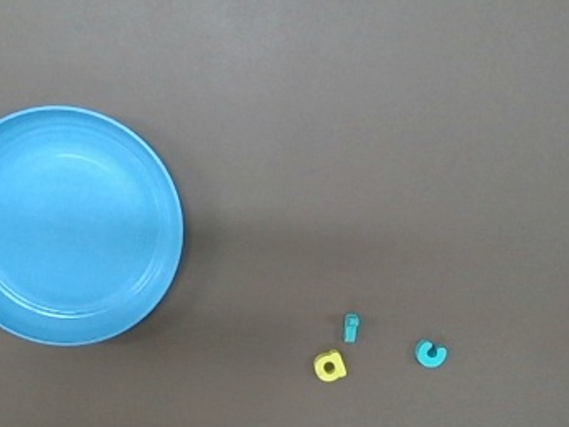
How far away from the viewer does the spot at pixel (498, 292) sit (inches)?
22.9 in
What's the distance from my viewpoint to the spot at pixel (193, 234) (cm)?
53.8 cm
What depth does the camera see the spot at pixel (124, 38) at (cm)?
50.4 cm
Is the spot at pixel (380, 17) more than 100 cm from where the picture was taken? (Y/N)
N
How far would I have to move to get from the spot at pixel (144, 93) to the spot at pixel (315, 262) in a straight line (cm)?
20.3 cm
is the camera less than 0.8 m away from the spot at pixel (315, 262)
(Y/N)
Y
